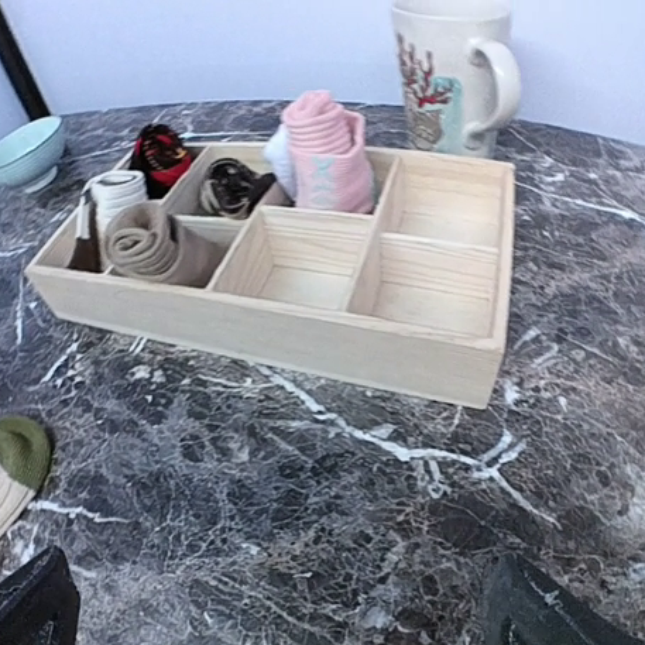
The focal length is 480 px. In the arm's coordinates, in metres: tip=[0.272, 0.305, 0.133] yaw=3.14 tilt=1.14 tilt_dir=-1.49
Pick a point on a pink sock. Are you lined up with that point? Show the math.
Pink sock: at (333, 170)
Going straight down, the gripper lands at: (334, 629)
Error right in the picture ≈ 0.022 m
Error up in the picture ≈ 0.221 m
Picture right, in the arm's axes = (cos(yaw), sin(yaw)) = (cos(3.14), sin(3.14)) = (-1.000, 0.002)
Picture up, in the arm's axes = (-sin(yaw), cos(yaw)) = (-0.002, -1.000)
Move = error right × picture right + error up × picture up = 0.022 × (-1.000, 0.002) + 0.221 × (-0.002, -1.000) = (-0.022, -0.221) m
New position = tip + move = (0.272, 0.305) + (-0.022, -0.221) = (0.250, 0.084) m
Length of the move = √((-0.022)² + (-0.221)²) = 0.222 m
Lined up (within 0.02 m)? 0.222 ≥ 0.02, so no
